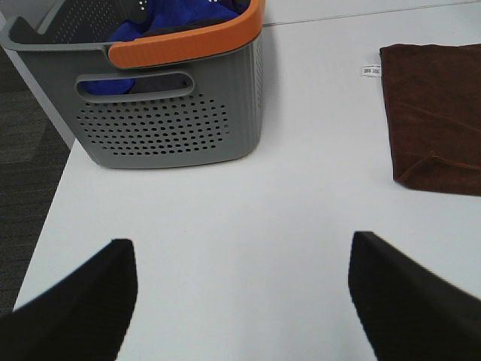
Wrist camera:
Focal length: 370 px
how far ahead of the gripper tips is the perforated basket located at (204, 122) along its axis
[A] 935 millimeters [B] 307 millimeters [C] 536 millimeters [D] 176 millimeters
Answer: B
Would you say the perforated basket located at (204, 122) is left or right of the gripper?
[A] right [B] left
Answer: B
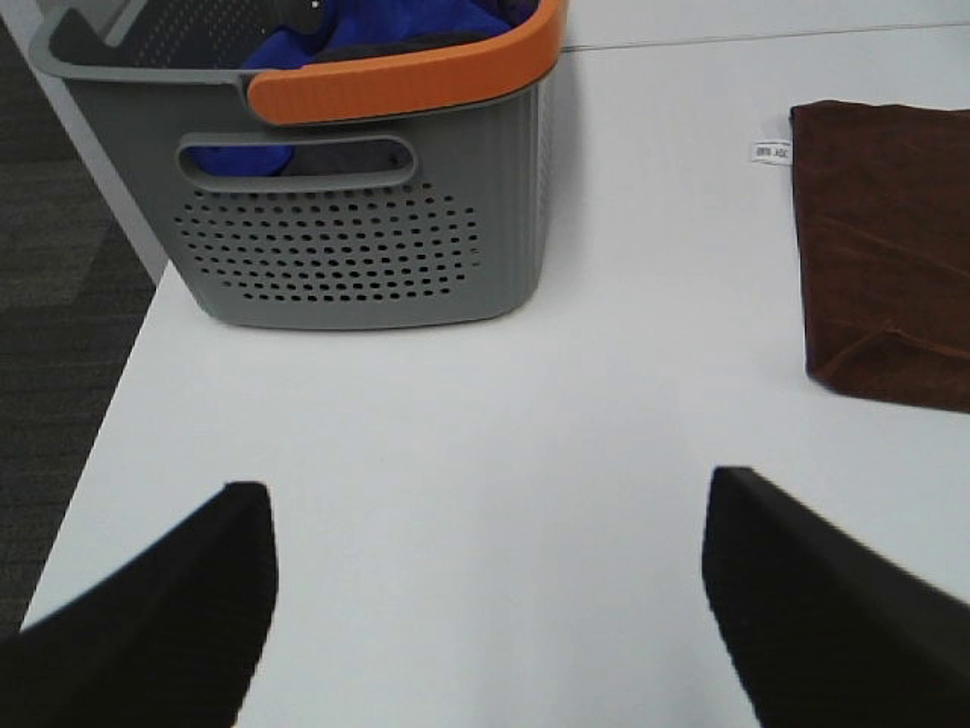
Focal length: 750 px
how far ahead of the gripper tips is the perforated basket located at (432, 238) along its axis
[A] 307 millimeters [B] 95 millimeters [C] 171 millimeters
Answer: A
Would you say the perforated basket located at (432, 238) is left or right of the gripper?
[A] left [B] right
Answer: A
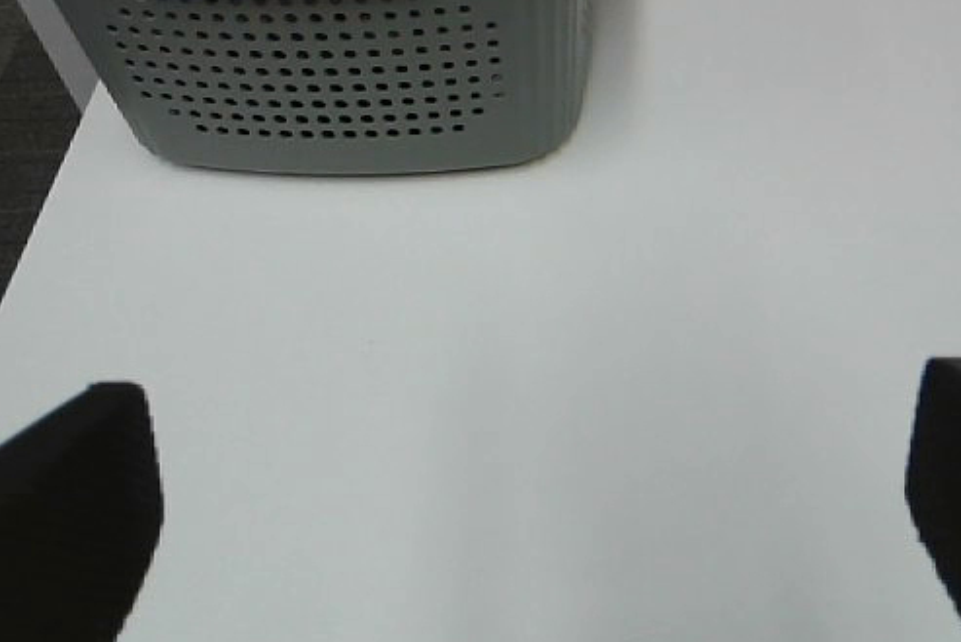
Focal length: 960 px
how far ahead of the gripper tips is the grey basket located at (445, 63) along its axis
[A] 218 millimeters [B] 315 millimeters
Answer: B
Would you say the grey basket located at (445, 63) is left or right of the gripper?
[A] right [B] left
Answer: B
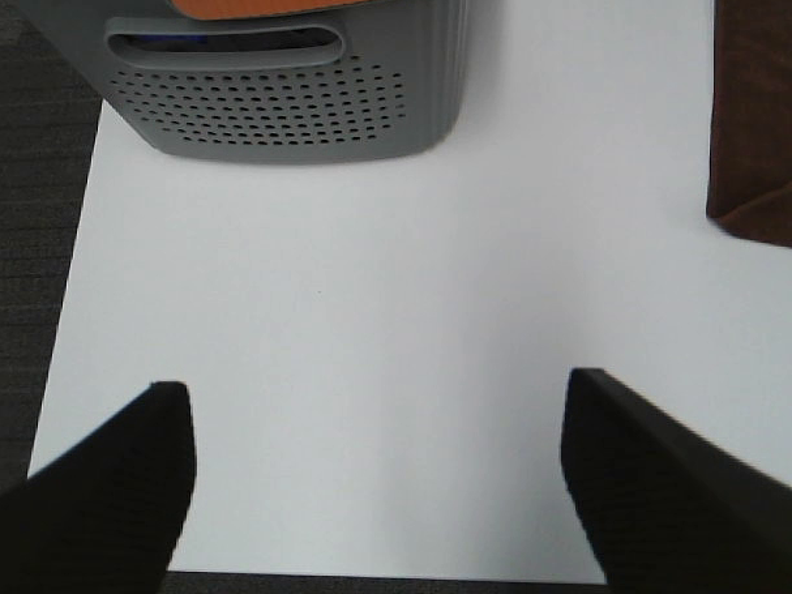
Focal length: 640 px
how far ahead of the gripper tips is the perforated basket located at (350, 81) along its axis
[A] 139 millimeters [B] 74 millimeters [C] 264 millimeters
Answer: C
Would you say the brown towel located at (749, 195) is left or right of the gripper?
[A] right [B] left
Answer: A
